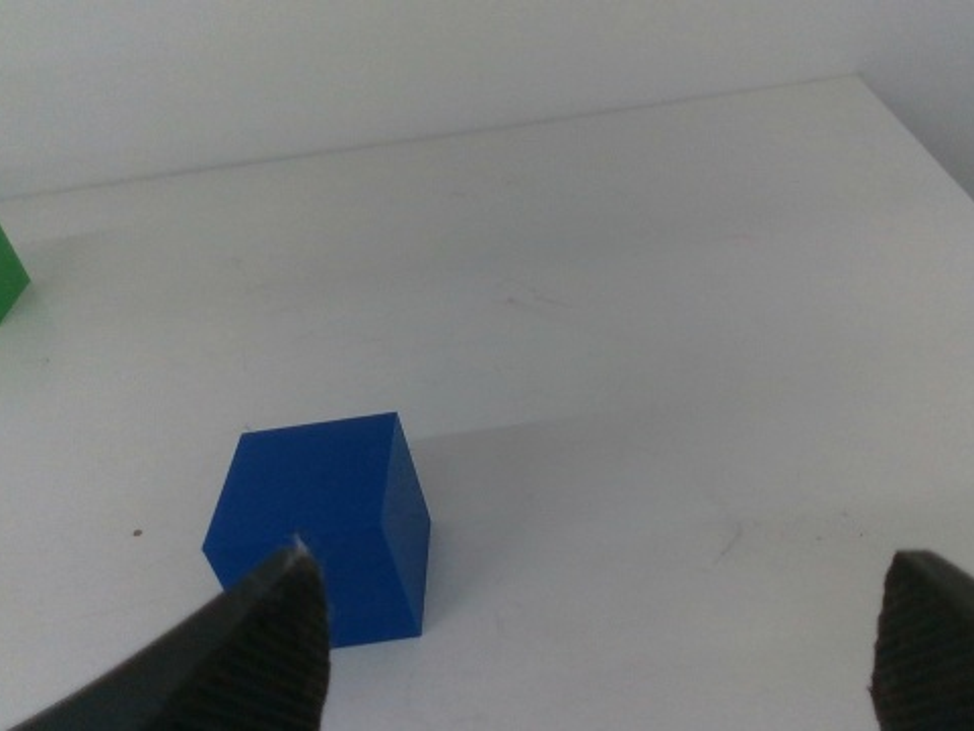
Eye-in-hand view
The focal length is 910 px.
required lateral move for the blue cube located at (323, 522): left
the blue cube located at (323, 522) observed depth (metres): 0.250
